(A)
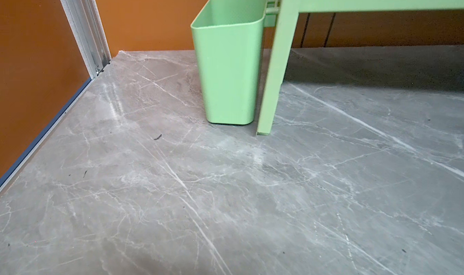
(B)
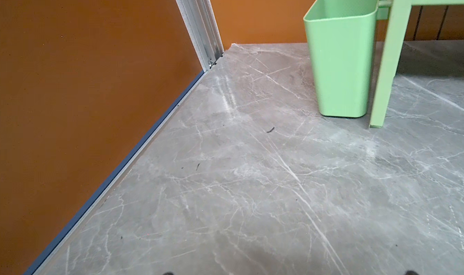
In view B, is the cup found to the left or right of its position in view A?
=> right
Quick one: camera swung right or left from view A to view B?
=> left
